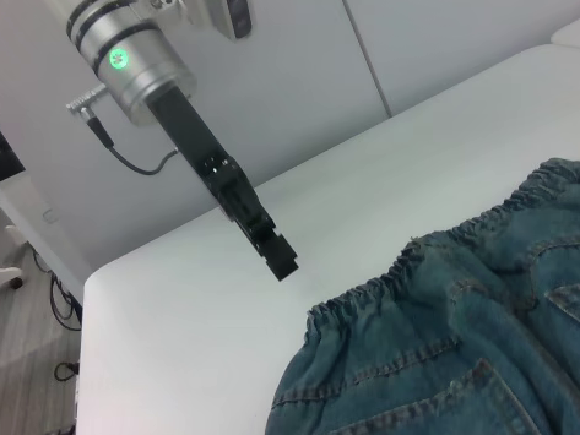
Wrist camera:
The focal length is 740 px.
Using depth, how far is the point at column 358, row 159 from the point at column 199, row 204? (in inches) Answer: Straight line: 8.2 in.
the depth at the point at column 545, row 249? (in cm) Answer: Around 47.9 cm.
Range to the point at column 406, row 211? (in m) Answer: Close to 0.651 m.
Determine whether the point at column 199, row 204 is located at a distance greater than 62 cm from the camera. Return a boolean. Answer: true
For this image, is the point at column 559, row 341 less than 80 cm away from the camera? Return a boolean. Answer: true
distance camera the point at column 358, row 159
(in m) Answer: Maybe 0.804 m.
